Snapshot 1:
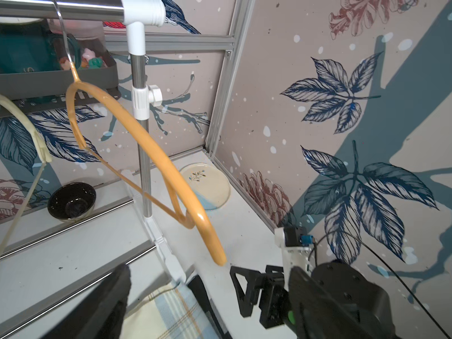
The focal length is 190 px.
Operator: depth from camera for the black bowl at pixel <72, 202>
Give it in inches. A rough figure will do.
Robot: Around 20 inches
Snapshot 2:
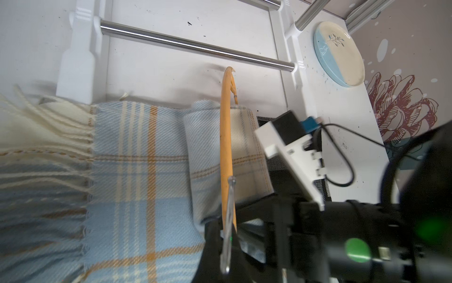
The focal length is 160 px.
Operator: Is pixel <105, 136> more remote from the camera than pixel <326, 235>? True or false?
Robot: True
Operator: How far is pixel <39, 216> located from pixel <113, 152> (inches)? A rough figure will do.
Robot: Around 3 inches
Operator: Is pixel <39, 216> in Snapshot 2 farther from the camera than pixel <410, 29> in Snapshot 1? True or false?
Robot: False
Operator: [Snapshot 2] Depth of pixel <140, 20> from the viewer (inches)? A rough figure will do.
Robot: Around 11 inches
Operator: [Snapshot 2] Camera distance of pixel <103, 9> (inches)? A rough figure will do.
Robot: Around 8 inches
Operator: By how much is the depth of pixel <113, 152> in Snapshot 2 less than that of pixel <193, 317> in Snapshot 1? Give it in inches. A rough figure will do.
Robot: 10 inches
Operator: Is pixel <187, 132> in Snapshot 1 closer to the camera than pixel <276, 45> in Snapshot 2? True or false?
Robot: False
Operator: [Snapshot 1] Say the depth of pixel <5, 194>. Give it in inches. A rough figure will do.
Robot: Around 18 inches
